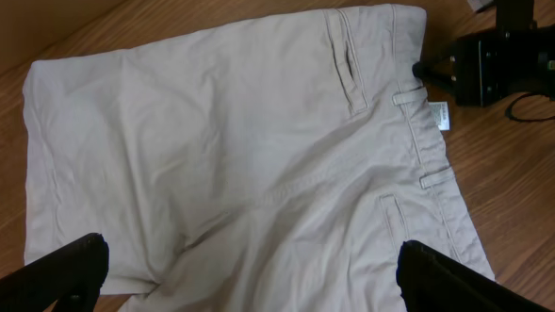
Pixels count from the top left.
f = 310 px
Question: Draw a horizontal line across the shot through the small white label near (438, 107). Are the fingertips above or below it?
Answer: below

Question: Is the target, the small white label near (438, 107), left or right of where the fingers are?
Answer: right

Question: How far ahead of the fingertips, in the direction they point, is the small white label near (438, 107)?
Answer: about 11.8 inches

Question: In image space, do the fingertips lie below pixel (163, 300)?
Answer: no

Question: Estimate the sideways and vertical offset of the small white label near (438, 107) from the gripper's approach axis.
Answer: 9.3 inches to the right; 2.3 inches down

